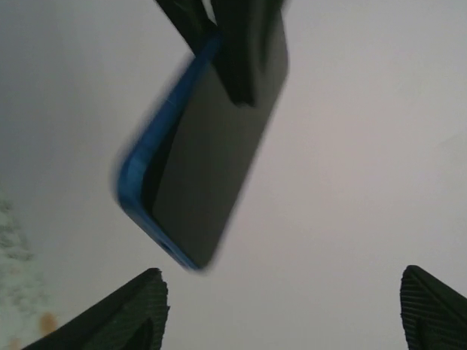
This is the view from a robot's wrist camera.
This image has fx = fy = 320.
Input: Tell me whether the blue phone case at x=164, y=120 is left or right of the end effector.
Output: left
Input: How far forward along the gripper's pointing direction does the blue phone case sit relative to the gripper's fingertips in metres? Roughly is fine.
Output: about 0.02 m
